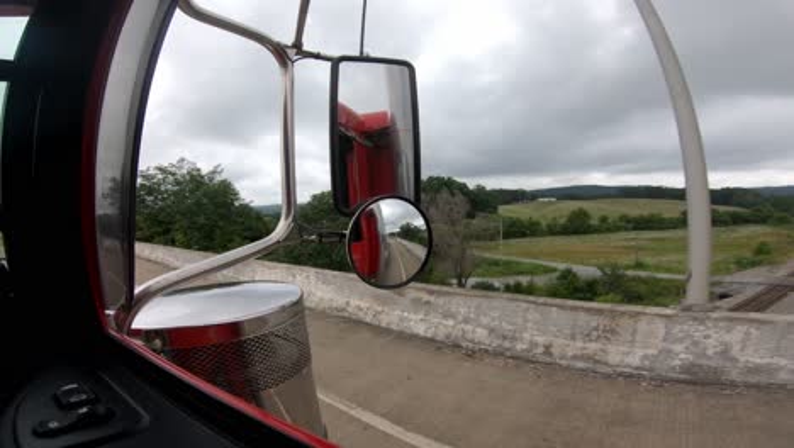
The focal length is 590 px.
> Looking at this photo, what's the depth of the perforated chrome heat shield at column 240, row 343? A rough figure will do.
53 inches
